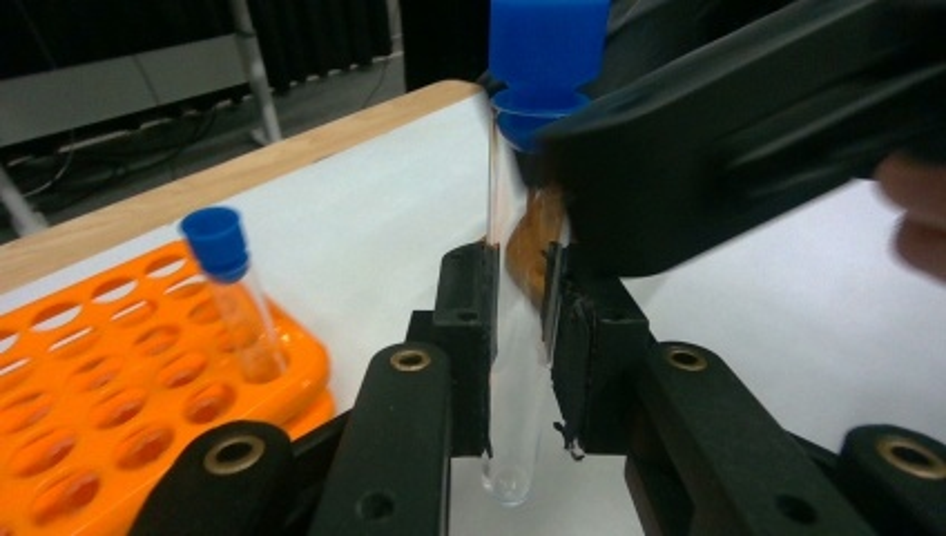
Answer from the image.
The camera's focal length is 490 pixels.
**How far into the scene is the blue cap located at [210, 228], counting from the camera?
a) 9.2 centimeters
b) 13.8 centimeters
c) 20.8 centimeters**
b) 13.8 centimeters

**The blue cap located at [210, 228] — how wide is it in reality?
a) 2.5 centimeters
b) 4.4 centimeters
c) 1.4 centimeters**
c) 1.4 centimeters

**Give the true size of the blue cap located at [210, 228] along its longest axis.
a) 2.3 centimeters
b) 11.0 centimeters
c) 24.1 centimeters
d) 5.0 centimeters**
a) 2.3 centimeters

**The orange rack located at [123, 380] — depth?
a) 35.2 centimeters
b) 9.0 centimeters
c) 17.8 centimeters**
c) 17.8 centimeters

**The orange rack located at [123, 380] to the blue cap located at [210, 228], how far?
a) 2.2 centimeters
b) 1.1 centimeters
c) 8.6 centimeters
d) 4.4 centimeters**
c) 8.6 centimeters

